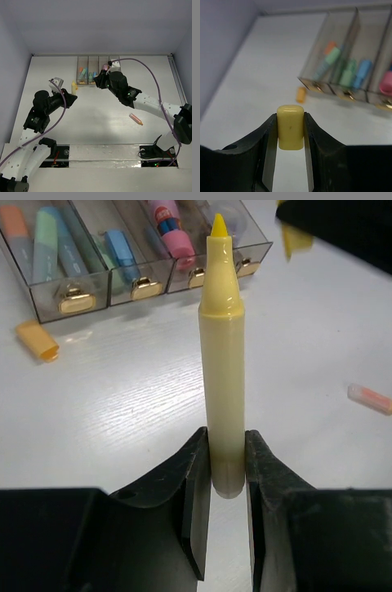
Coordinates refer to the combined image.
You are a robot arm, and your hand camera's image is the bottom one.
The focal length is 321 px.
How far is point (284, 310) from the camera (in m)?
0.501
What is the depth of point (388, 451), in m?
0.483
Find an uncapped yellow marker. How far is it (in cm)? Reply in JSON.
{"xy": [223, 355], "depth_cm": 9.6}
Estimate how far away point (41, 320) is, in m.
0.340
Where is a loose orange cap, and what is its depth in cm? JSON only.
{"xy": [37, 340], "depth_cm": 32.3}
